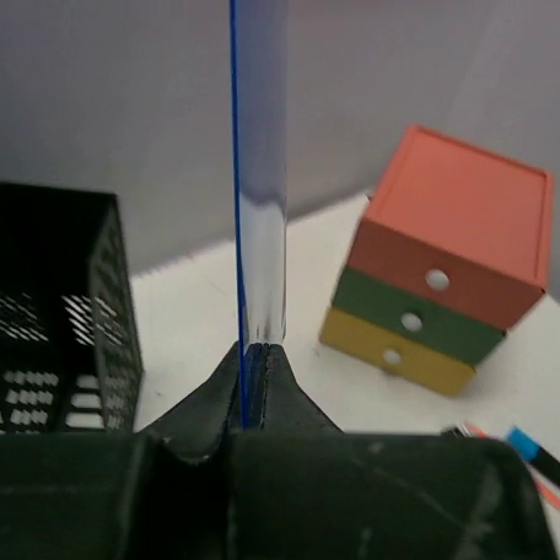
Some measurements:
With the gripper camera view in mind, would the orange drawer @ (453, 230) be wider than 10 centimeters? Yep.
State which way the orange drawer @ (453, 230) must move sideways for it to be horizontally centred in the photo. Left.
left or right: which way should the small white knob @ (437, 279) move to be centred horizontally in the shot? Left.
